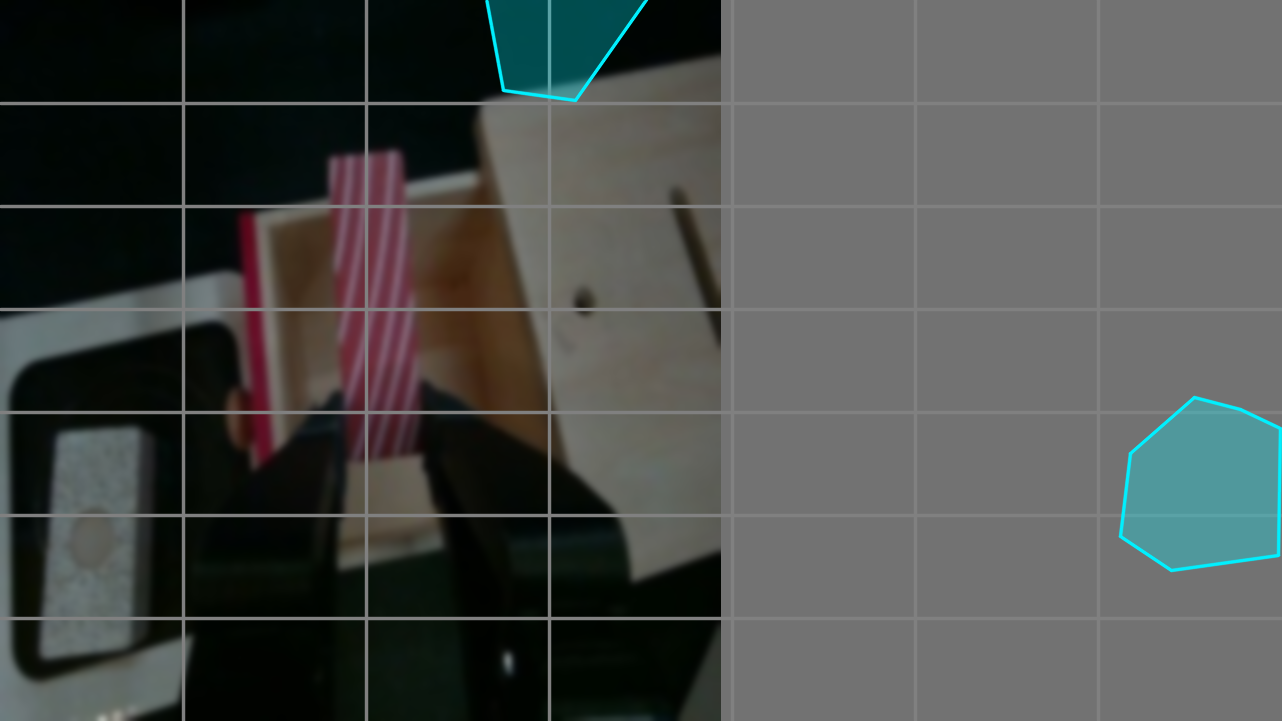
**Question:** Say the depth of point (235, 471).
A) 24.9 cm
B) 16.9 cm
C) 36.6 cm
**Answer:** A

